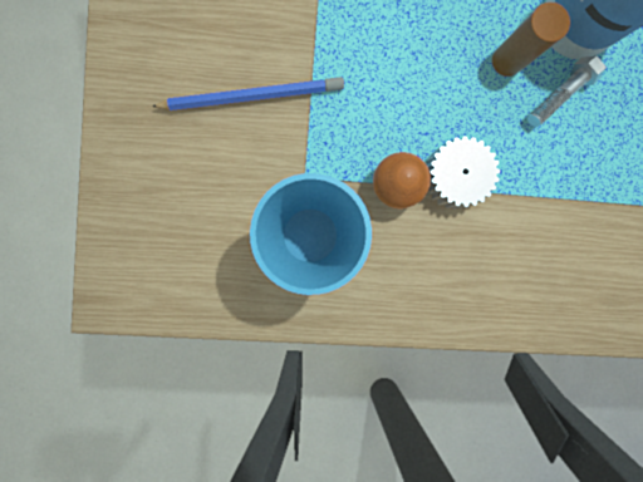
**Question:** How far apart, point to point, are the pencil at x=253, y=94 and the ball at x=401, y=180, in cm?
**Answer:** 12.5 cm

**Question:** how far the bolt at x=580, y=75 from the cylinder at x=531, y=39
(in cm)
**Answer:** 6.4 cm

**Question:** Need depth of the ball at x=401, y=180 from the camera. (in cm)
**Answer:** 23.4 cm

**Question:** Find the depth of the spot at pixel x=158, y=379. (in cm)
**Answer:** 107.5 cm

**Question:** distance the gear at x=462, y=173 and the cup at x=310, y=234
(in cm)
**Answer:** 11.8 cm

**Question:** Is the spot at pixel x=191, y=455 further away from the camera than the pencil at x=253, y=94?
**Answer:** Yes

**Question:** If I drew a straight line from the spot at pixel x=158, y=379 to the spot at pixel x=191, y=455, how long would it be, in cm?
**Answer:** 24.9 cm

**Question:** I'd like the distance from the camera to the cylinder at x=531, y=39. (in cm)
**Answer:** 23.2 cm

